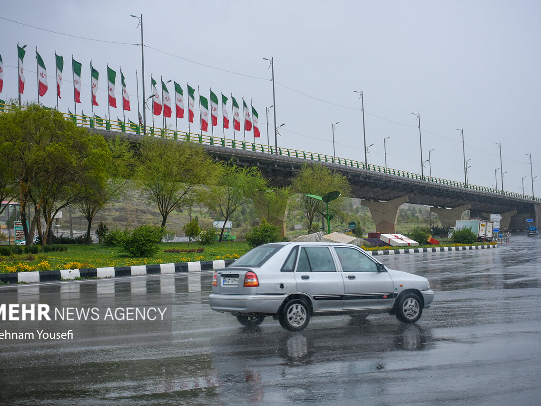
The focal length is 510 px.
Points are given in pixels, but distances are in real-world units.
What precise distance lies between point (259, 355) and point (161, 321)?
3108mm

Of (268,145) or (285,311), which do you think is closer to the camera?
(285,311)

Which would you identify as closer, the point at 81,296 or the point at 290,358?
the point at 290,358

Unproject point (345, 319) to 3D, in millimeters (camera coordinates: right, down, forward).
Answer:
(1333, 2081, 9043)

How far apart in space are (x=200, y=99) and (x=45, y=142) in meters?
26.7

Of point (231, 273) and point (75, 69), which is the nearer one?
point (231, 273)

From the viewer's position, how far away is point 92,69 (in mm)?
44351

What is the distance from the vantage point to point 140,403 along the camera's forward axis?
4.43m

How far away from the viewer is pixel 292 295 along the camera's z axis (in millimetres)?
7646

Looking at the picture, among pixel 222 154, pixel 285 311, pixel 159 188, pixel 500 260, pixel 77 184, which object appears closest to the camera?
pixel 285 311

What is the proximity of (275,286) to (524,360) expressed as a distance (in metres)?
3.33

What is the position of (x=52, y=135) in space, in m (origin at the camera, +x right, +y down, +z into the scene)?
(-12.51, -3.88, 28.85)

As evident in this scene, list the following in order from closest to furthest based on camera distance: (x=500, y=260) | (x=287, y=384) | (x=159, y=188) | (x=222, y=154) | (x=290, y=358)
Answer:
(x=287, y=384) < (x=290, y=358) < (x=500, y=260) < (x=159, y=188) < (x=222, y=154)

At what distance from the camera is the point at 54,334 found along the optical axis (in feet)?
24.9

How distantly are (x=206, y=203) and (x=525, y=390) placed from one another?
160 ft

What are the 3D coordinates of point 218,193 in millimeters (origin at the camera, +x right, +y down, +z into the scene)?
(-5269, -916, 51245)

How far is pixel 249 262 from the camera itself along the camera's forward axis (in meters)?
8.04

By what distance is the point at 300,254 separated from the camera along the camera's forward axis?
314 inches

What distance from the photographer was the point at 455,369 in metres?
5.55

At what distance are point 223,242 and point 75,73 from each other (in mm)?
21275

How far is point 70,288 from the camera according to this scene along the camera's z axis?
47.8 feet

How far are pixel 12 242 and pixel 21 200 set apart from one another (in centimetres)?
5106

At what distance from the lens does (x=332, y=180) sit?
196ft
